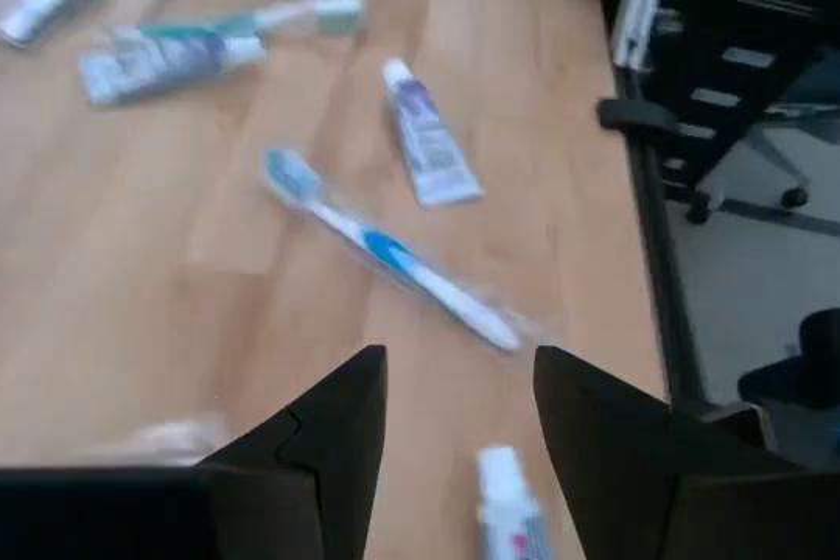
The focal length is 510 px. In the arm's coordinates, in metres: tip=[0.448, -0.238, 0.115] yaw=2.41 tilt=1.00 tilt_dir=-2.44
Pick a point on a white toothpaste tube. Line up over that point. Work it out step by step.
White toothpaste tube: at (507, 506)
Spot straight below the gripper: (387, 499)
Offset right in the image: about 0.042 m
Offset up in the image: about -0.005 m
Image right, in the arm's axes = (cos(yaw), sin(yaw)) = (cos(2.41), sin(2.41)) = (-0.744, 0.668)
Image up, in the arm's axes = (-sin(yaw), cos(yaw)) = (-0.668, -0.744)
Move = offset right * image right + offset up * image up = 0.042 * (-0.744, 0.668) + (-0.005) * (-0.668, -0.744) = (-0.028, 0.032) m
New position = tip + move = (0.448, -0.238) + (-0.028, 0.032) = (0.420, -0.206) m
Length of the move = sqrt((-0.028)^2 + 0.032^2) = 0.043 m
Lined up to begin with (within 0.02 m)? 0.043 >= 0.02, so no
